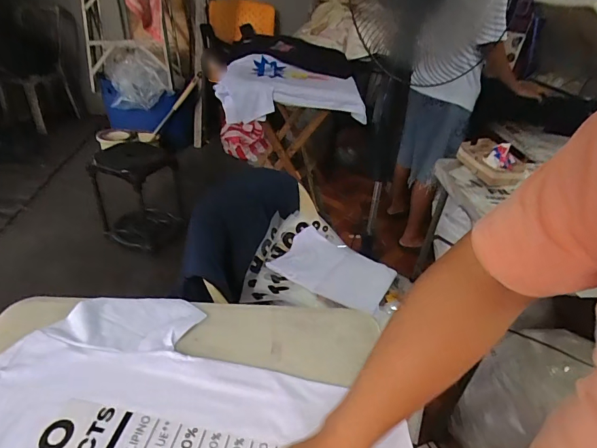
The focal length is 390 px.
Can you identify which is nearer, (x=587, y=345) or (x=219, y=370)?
(x=219, y=370)

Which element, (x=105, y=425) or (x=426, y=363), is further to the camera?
(x=105, y=425)

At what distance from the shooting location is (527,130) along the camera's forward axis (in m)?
1.730

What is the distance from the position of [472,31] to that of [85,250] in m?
1.913

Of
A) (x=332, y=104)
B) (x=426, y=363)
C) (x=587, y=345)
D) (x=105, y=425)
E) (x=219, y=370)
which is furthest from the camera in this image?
(x=332, y=104)

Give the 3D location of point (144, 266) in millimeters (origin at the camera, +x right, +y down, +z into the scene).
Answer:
(-805, 222, 2052)

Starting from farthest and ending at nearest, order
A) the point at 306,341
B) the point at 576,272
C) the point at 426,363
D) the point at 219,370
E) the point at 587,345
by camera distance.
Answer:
1. the point at 587,345
2. the point at 306,341
3. the point at 219,370
4. the point at 426,363
5. the point at 576,272

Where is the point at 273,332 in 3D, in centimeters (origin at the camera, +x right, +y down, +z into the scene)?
(-4.1, 17.4, 63.0)

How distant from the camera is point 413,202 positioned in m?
2.016

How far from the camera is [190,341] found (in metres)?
0.602

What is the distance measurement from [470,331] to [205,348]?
1.298ft

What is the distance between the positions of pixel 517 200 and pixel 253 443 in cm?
40.6

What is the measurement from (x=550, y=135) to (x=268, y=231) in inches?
53.39

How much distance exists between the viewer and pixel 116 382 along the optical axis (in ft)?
1.754

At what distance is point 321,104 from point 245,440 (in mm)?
1460

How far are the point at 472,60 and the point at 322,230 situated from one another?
2.151 feet

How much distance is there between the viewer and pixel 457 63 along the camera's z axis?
1.041 metres

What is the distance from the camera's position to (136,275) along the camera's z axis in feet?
6.759

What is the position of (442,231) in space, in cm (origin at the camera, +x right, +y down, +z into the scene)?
(53.9, 2.7, 147.2)

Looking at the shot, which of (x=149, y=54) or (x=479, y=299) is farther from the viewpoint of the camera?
(x=149, y=54)

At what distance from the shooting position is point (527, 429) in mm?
1073

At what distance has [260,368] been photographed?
0.570m

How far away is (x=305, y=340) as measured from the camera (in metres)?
0.629
